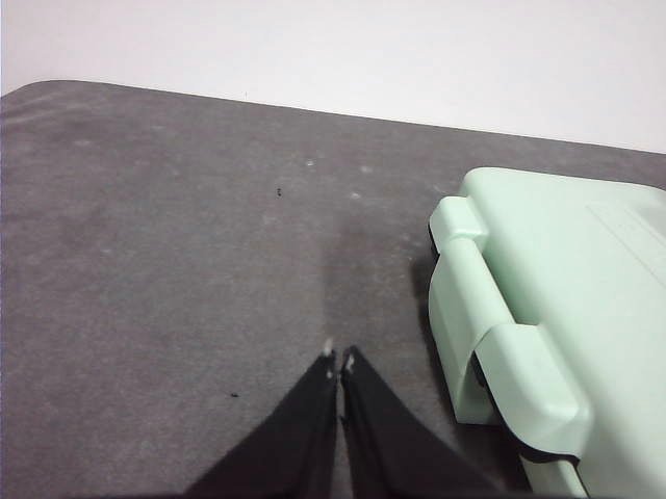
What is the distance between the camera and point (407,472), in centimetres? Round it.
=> 7 centimetres
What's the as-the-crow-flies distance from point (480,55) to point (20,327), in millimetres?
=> 634 millimetres
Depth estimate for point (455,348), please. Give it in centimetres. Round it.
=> 25 centimetres
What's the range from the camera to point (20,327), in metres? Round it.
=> 0.27 metres
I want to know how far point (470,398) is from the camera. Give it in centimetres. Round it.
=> 24 centimetres
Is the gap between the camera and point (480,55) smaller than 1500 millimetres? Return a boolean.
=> true
